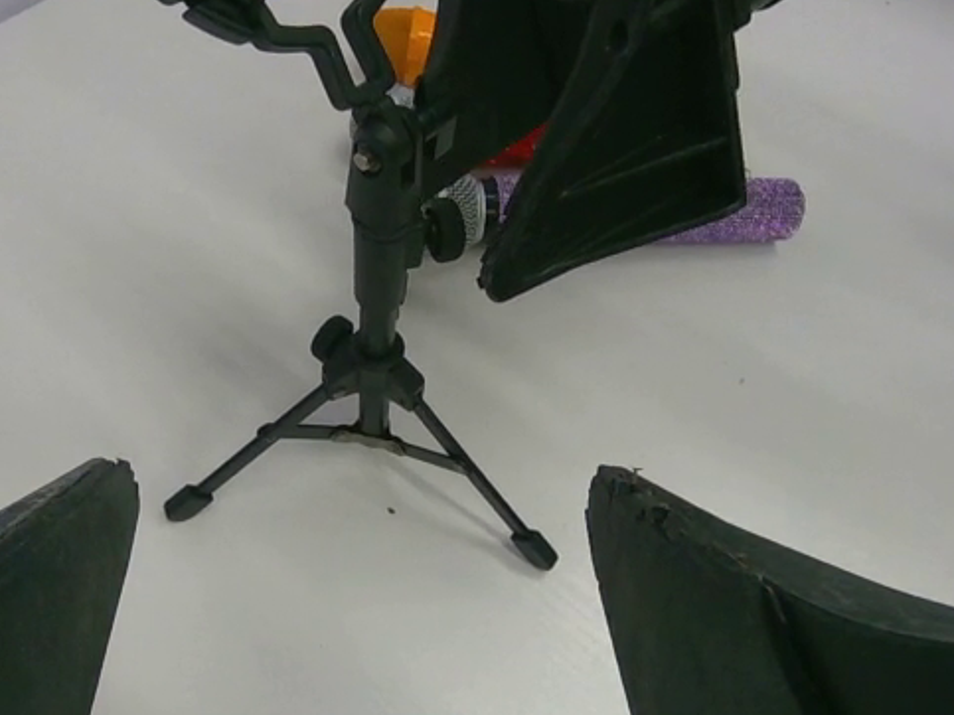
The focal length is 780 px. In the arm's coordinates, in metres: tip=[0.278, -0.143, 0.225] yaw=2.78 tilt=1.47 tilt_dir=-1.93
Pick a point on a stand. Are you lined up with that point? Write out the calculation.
Stand: pixel (364, 360)
Where the gripper would land if lowered vertically: (369, 707)
Offset right in the picture ≈ -0.002 m
Offset up in the picture ≈ 0.118 m
Picture right, in the arm's axes = (cos(yaw), sin(yaw)) = (cos(2.78), sin(2.78)) = (-0.935, 0.354)
Picture up, in the arm's axes = (-sin(yaw), cos(yaw)) = (-0.354, -0.935)
Move = offset right * picture right + offset up * picture up = -0.002 * (-0.935, 0.354) + 0.118 * (-0.354, -0.935) = (-0.040, -0.111) m
Goal = tip + move = (0.278, -0.143) + (-0.040, -0.111) = (0.238, -0.254) m
Distance to move = sqrt((-0.040)^2 + (-0.111)^2) = 0.118 m
Lined up (within 0.02 m)? 0.118 >= 0.02, so no
